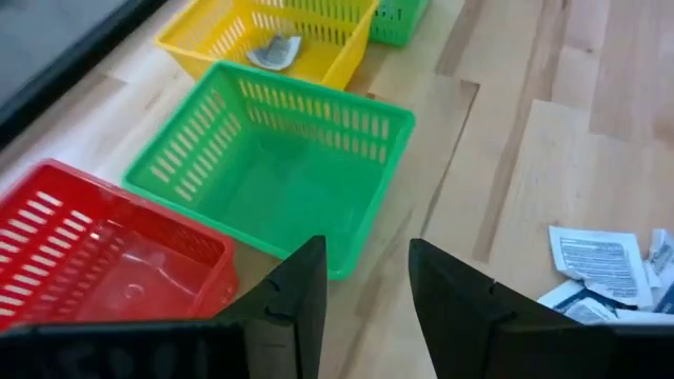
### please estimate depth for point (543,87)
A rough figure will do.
36cm.

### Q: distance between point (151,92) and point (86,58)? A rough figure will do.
11cm.

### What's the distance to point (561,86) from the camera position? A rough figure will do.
36cm.

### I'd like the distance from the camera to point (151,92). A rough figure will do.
38cm.

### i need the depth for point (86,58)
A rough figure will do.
41cm.

